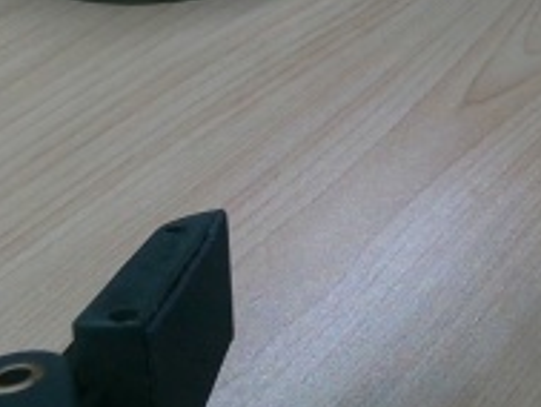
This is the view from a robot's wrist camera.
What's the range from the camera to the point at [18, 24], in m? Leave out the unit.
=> 0.231
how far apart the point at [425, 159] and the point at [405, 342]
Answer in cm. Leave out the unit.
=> 5.5
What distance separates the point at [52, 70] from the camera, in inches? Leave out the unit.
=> 8.3
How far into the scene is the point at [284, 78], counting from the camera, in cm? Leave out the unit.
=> 19.3
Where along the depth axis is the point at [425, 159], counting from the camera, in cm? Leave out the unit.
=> 16.3
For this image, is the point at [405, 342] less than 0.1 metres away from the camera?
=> No.
